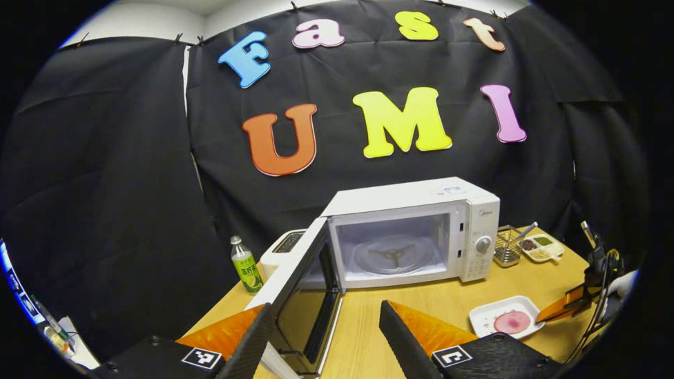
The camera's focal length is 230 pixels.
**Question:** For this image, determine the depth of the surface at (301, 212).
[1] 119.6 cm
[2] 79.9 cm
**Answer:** [2]

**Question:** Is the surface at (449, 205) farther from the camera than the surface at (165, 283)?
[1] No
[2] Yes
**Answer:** [1]

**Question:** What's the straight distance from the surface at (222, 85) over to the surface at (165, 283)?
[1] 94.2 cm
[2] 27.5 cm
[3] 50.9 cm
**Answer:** [1]

